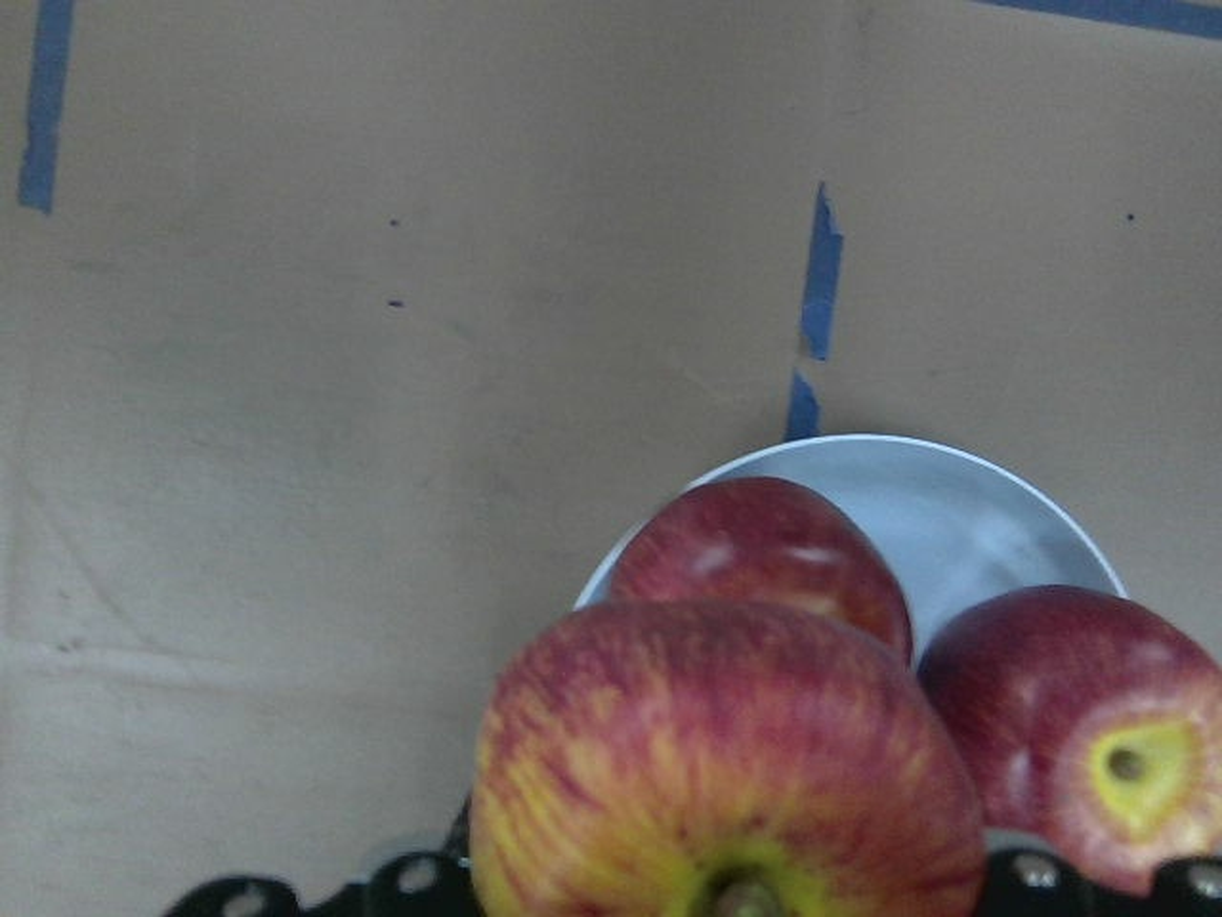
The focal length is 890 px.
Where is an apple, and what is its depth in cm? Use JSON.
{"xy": [697, 755], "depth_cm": 9.4}
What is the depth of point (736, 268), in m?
0.264
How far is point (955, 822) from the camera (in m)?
0.102
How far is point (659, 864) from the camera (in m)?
0.092
